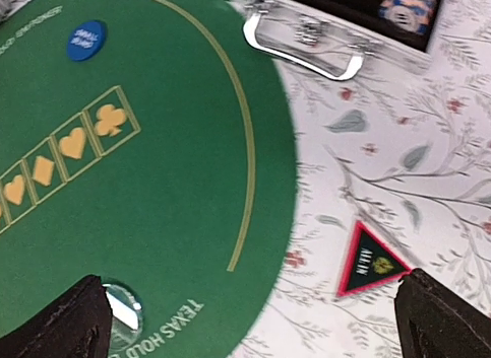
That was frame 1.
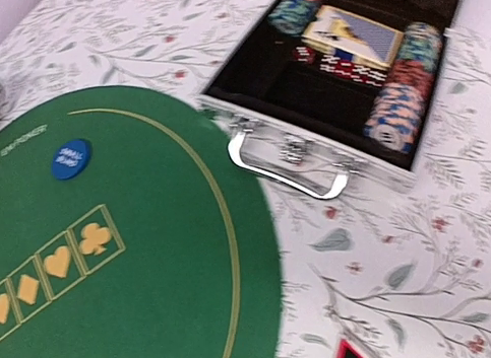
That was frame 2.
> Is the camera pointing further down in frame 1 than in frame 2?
yes
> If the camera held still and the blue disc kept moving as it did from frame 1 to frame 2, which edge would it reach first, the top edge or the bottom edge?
the bottom edge
